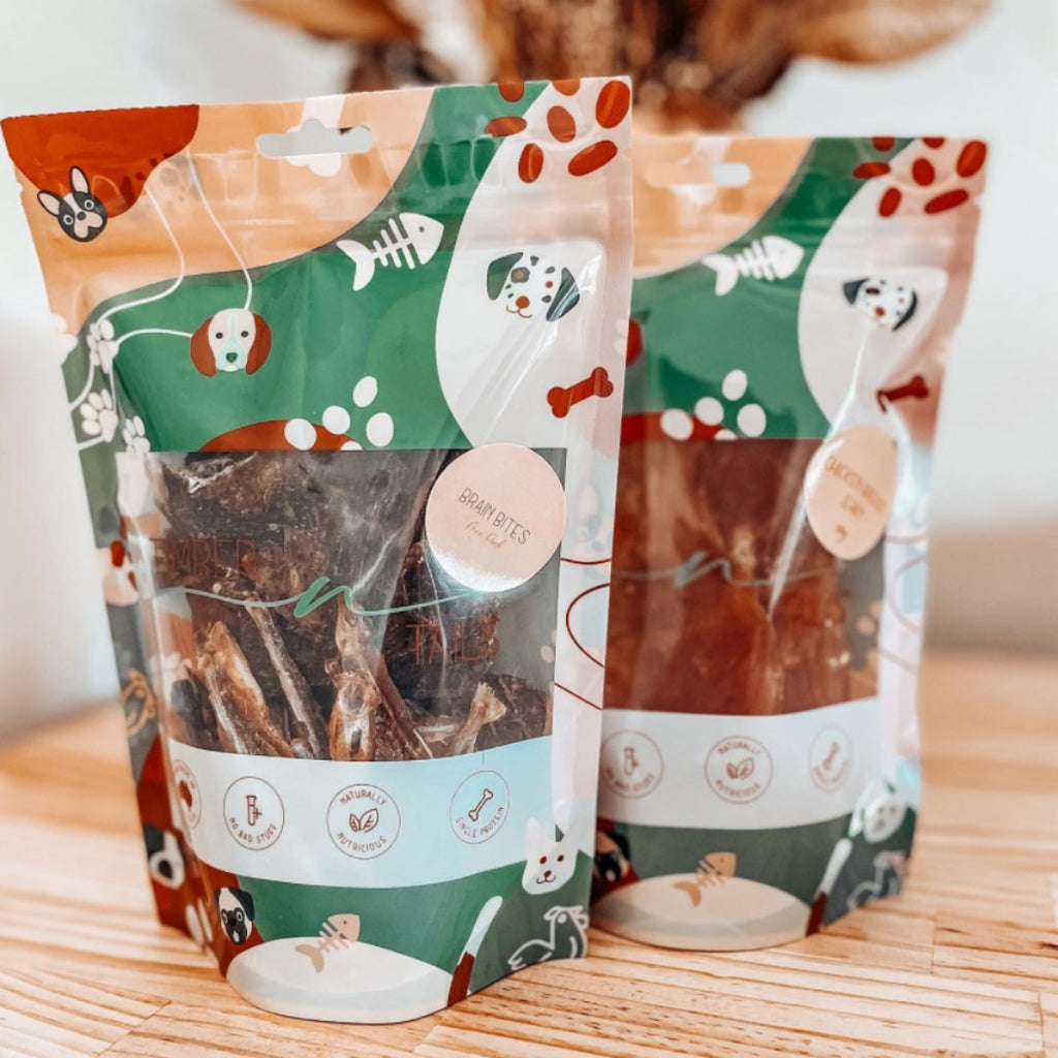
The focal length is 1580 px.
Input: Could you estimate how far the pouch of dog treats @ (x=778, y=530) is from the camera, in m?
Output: approx. 0.430 m
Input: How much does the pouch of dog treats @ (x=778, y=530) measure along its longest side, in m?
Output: approx. 0.220 m
